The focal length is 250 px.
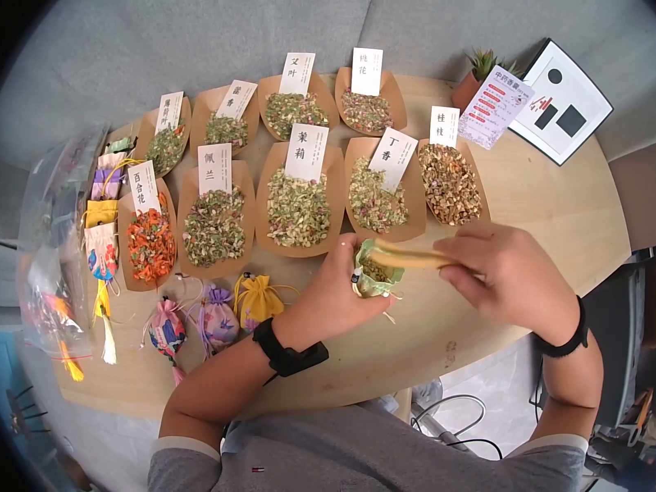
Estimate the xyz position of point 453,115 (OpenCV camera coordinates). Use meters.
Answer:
(0.211, -0.230, 0.355)

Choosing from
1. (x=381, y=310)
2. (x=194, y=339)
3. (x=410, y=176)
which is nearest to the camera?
(x=381, y=310)

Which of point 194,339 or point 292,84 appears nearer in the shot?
point 194,339

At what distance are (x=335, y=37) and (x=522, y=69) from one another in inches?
15.04

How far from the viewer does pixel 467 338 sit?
0.36 meters

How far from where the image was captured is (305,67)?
1.254ft

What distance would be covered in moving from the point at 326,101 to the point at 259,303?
349mm

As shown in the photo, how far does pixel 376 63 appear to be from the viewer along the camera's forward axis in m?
0.38

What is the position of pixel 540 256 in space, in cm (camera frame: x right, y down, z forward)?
(17.1, 0.7, 15.0)

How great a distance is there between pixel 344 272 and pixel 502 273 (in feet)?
0.53

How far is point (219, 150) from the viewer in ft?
1.10

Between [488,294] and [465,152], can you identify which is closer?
[488,294]

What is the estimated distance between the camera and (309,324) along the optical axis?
0.26 m

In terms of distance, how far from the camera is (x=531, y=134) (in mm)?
431

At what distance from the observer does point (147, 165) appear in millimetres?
317

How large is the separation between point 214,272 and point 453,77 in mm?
651

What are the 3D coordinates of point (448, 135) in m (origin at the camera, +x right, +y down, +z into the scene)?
(0.208, -0.197, 0.377)

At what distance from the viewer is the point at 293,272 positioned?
35.6 centimetres

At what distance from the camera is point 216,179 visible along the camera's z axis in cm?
35.0

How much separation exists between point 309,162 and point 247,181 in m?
0.10

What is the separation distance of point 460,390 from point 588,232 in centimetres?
104.7

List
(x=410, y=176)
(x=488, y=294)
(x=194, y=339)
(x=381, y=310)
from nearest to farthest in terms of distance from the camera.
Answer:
1. (x=488, y=294)
2. (x=381, y=310)
3. (x=194, y=339)
4. (x=410, y=176)

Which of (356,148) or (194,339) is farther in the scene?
(356,148)
